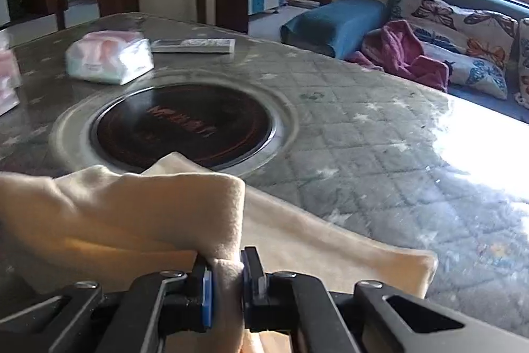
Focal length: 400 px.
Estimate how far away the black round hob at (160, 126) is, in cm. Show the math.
Actual span ≈ 23.8 cm
Endpoints: (91, 128), (273, 124)
Apparent span = √((273 − 91)² + (128 − 124)²) = 182 px
Depth = focal length × actual span / apparent span = 400 × 23.8 / 182 = 52.3 cm
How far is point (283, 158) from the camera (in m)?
0.429
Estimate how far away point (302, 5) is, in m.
3.857
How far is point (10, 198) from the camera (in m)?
0.194
